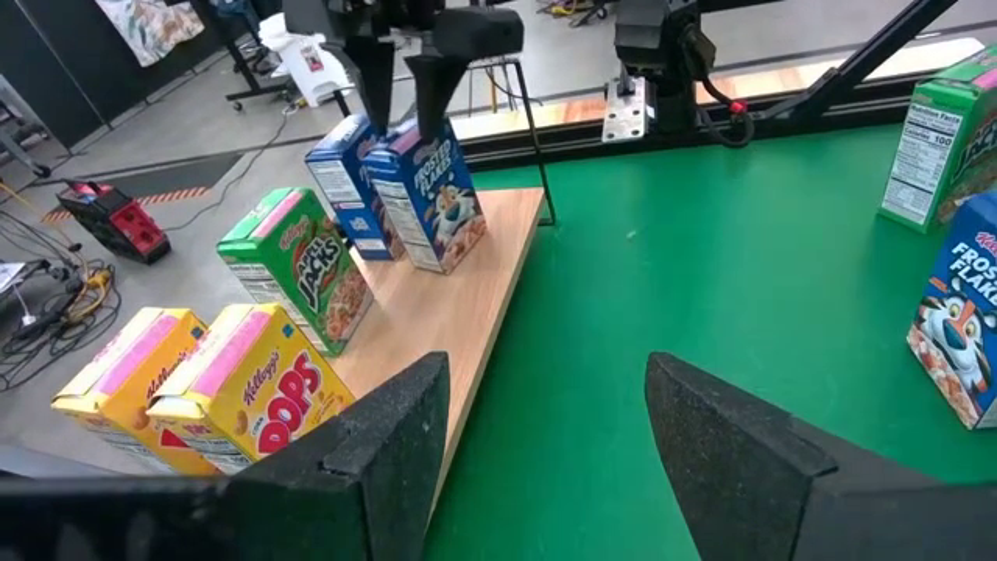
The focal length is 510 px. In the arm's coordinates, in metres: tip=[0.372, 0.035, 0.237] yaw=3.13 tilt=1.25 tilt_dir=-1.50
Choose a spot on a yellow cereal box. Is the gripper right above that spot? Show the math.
Yellow cereal box: pixel (254, 390)
Spot straight below the gripper: below the image
Gap right in the image ≈ -0.167 m
Gap up in the image ≈ 0.097 m
Image right, in the arm's axes = (cos(yaw), sin(yaw)) = (cos(3.13), sin(3.13)) = (-1.000, 0.012)
Image up, in the arm's axes = (-sin(yaw), cos(yaw)) = (-0.012, -1.000)
Move = gap right × image right + gap up × image up = -0.167 × (-1.000, 0.012) + 0.097 × (-0.012, -1.000) = (0.166, -0.099) m
Goal = tip + move = (0.372, 0.035) + (0.166, -0.099) = (0.538, -0.064) m
Distance to move = √(0.166² + (-0.099)²) = 0.193 m
Lined up (within 0.02 m)? 0.193 ≥ 0.02, so no
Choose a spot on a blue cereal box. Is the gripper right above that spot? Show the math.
Blue cereal box: pixel (334, 161)
Spot straight below the gripper: below the image
Gap right in the image ≈ -0.174 m
Gap up in the image ≈ 0.324 m
Image right, in the arm's axes = (cos(yaw), sin(yaw)) = (cos(3.13), sin(3.13)) = (-1.000, 0.012)
Image up, in the arm's axes = (-sin(yaw), cos(yaw)) = (-0.012, -1.000)
Move = gap right × image right + gap up × image up = -0.174 × (-1.000, 0.012) + 0.324 × (-0.012, -1.000) = (0.170, -0.326) m
Goal = tip + move = (0.372, 0.035) + (0.170, -0.326) = (0.542, -0.291) m
Distance to move = √(0.170² + (-0.326)²) = 0.368 m
Lined up (within 0.02 m)? 0.368 ≥ 0.02, so no
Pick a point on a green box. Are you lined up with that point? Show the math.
Green box: pixel (282, 250)
Spot straight below the gripper: below the image
Gap right in the image ≈ -0.195 m
Gap up in the image ≈ 0.225 m
Image right, in the arm's axes = (cos(yaw), sin(yaw)) = (cos(3.13), sin(3.13)) = (-1.000, 0.012)
Image up, in the arm's axes = (-sin(yaw), cos(yaw)) = (-0.012, -1.000)
Move = gap right × image right + gap up × image up = -0.195 × (-1.000, 0.012) + 0.225 × (-0.012, -1.000) = (0.192, -0.227) m
Goal = tip + move = (0.372, 0.035) + (0.192, -0.227) = (0.564, -0.192) m
Distance to move = √(0.192² + (-0.227)²) = 0.297 m
Lined up (within 0.02 m)? 0.297 ≥ 0.02, so no
